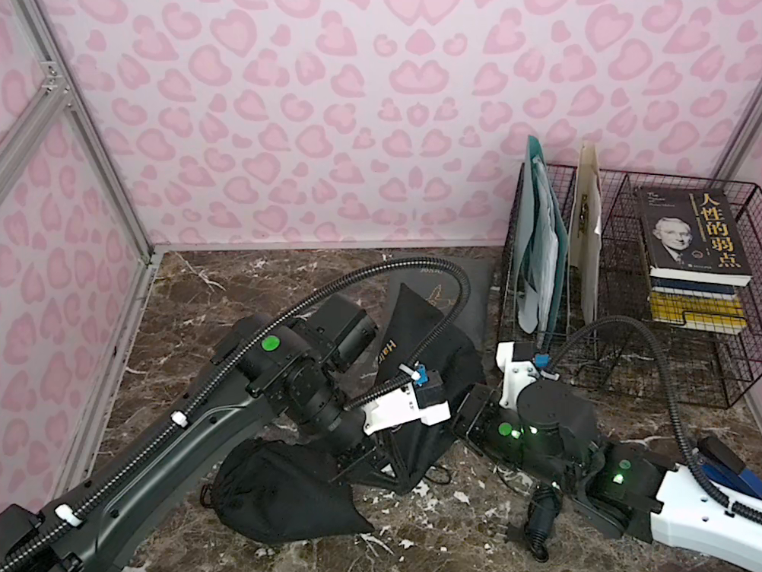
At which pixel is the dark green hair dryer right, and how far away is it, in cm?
(544, 501), 84.8 cm
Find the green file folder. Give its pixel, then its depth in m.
(544, 287), 0.920 m
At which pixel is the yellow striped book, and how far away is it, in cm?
(711, 305), 97.5 cm
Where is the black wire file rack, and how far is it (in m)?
(649, 265), 0.893 m
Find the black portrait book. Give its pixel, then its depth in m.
(691, 232), 0.941 m
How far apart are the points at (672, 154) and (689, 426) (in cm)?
51.7
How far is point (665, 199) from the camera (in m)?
0.999
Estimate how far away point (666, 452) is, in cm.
93.7
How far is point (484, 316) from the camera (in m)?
1.113
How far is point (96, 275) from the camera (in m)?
1.105
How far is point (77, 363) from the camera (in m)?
1.039
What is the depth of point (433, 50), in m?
0.957
